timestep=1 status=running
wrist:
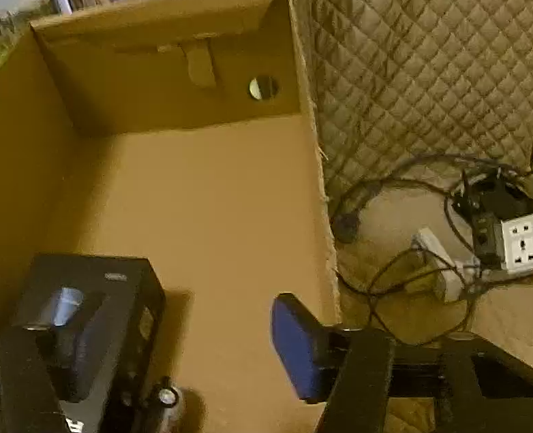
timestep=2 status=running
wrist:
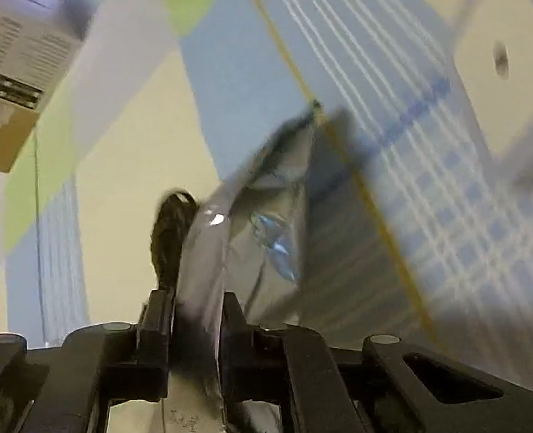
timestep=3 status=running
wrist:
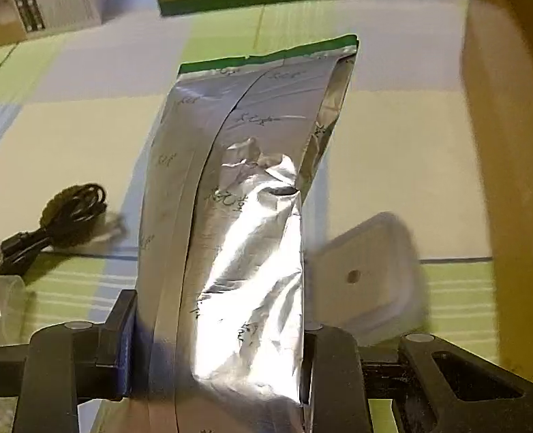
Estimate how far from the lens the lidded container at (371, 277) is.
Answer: 0.25 metres.
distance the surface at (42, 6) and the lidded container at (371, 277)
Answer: 0.47 metres.
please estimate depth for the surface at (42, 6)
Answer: 0.49 metres.
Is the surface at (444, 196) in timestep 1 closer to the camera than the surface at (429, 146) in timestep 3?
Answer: Nope.
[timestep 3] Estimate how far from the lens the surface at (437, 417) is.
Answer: 0.07 metres.
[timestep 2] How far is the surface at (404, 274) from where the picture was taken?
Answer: 0.20 metres.
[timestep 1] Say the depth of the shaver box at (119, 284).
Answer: 0.28 metres.
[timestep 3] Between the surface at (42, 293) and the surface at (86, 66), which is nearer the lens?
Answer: The surface at (42, 293).
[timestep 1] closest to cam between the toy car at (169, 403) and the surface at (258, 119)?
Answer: The toy car at (169, 403).
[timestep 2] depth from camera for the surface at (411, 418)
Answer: 0.07 metres.
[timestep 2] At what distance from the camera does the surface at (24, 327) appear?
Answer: 0.41 metres.
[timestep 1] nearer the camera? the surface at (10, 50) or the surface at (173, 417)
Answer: The surface at (173, 417).
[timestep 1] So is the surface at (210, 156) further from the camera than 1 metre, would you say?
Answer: Nope.
